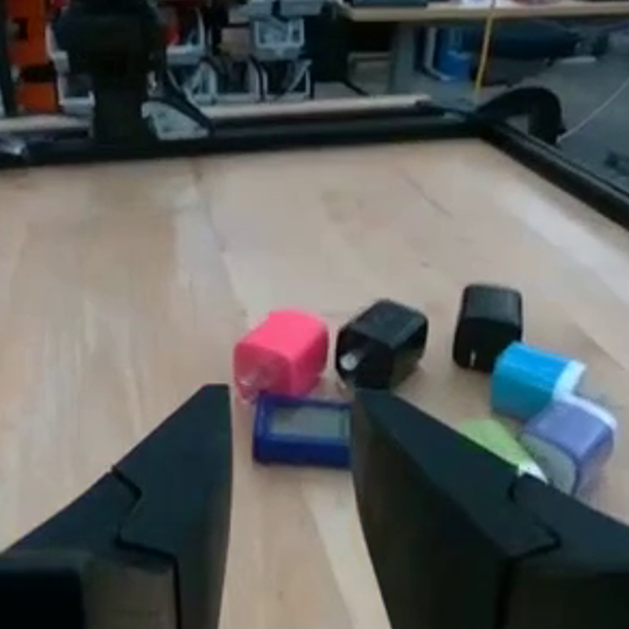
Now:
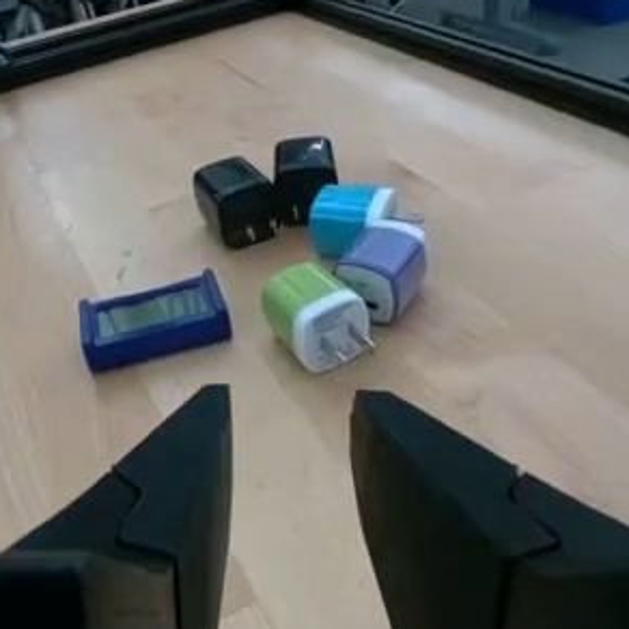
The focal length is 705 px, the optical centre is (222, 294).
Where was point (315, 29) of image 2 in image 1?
[507, 165]
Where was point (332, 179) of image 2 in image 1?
[518, 337]
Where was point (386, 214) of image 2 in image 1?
[574, 389]
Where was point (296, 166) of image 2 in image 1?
[483, 315]
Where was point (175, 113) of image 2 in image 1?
[357, 219]
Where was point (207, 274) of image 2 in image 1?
hidden
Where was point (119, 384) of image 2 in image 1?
[277, 480]
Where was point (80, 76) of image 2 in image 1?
[268, 158]
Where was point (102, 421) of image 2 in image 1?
[261, 521]
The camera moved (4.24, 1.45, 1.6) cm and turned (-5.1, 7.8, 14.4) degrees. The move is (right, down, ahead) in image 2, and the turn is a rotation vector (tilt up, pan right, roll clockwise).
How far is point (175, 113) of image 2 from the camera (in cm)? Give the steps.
Match in image 1: (357, 219)
Lens distortion: small
With the camera's turn undone = (357, 219) rotated by (5.1, -7.8, -14.4) degrees = (231, 137)
Shift in x = 231 - 175 = 56 px
Pixels from centre = 231 - 222 = 9 px
Depth = (focal length × move right - pixels from centre × move ahead) / shift = (705 × 4.24 - 9 × 1.6) / 56 = (2989.2 - 14.4) / 56 = 2974.8 / 56 = 53.1 cm
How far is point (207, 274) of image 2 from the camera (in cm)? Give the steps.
Match in image 1: hidden, so can't triangulate
Estimated depth ≈ 31.4 cm
